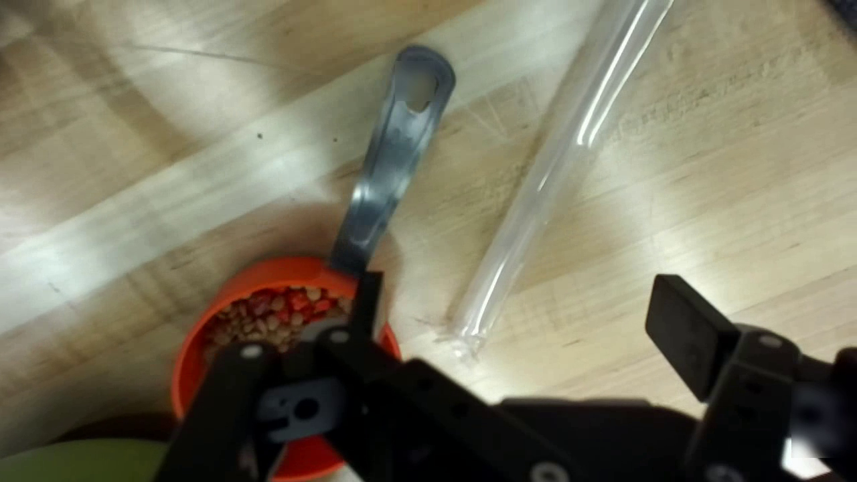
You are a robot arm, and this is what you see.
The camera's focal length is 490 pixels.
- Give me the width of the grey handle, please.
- 0.7 inches
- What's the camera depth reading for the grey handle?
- 6.6 inches
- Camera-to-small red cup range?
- 7.0 inches
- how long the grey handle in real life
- 3.3 inches
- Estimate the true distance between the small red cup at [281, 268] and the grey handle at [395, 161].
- 2.2 inches
